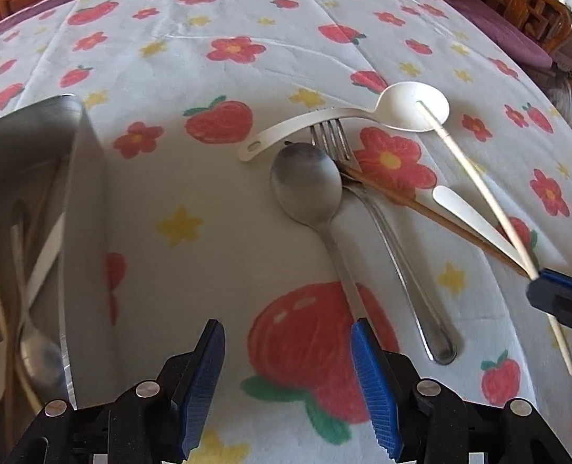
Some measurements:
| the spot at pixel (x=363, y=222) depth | 19.2 cm |
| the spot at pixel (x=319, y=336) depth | 15.7 cm |
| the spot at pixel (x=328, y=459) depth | 12.7 cm |
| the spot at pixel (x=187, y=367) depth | 8.7 cm |
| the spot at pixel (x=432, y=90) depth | 23.1 cm |
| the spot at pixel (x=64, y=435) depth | 5.3 cm |
